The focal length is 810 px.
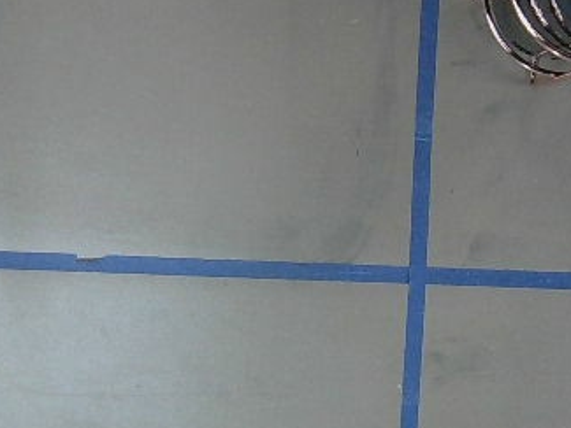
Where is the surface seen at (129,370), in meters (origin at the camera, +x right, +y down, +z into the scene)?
(-0.087, 0.089, 0.471)

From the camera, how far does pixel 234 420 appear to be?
0.468m

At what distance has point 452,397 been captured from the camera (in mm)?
457

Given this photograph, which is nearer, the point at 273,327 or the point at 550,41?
the point at 550,41

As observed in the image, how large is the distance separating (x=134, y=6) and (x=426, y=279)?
0.717ft

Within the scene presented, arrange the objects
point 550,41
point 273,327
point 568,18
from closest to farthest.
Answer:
point 568,18
point 550,41
point 273,327

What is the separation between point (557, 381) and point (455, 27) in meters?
0.210

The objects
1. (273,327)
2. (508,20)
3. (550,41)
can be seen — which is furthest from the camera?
(273,327)

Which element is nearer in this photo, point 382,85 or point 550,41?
point 550,41

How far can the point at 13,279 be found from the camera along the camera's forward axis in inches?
18.58

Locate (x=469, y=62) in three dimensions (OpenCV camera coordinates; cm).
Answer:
(10.2, -8.4, 44.3)

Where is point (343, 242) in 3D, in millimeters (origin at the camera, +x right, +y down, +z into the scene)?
(33, 16, 456)

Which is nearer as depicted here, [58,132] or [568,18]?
[568,18]

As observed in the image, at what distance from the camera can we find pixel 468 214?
44.9cm

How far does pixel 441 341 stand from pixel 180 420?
15.6cm

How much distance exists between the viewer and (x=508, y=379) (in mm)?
454

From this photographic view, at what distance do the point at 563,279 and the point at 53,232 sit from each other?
286mm

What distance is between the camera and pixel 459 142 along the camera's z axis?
447mm

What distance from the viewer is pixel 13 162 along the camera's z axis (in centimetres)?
46.7

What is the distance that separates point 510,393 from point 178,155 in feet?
0.760

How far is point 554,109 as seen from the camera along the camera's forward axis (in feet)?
1.446

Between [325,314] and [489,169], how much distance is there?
12.4cm

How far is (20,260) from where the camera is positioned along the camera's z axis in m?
0.471
